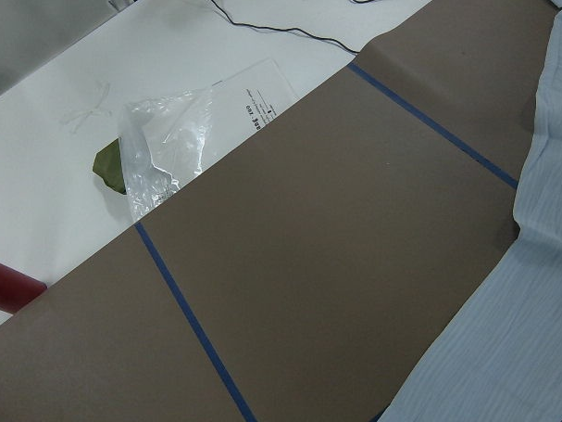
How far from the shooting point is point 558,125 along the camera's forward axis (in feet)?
1.710

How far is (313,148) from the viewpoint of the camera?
0.607m

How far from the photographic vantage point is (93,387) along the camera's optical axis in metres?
0.527

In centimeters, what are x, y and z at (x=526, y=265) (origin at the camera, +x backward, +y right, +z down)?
(-45.8, 26.3, 5.9)

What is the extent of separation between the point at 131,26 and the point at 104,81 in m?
0.177

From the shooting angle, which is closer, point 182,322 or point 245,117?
point 182,322

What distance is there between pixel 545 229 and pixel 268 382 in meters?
0.347

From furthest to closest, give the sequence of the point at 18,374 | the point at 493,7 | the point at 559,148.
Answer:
1. the point at 493,7
2. the point at 18,374
3. the point at 559,148

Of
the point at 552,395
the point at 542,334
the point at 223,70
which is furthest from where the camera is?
the point at 223,70

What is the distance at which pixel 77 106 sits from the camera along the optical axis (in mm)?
964

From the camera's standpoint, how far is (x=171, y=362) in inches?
20.31

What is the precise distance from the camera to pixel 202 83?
2.918 feet

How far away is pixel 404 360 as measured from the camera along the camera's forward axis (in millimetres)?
449

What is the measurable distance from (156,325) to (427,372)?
0.324 m

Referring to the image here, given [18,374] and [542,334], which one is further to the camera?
[18,374]

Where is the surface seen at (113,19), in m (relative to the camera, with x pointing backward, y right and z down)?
(-1.091, -0.424, -0.485)

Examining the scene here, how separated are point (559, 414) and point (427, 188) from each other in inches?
10.53

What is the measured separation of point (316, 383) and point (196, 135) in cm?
52.2

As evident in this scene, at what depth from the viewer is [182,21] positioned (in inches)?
39.70

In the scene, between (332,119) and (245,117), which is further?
(245,117)

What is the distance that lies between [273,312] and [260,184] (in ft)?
0.601

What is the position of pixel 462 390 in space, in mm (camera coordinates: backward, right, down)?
(-420, 178, 176)

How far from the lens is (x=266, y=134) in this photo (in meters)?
0.643
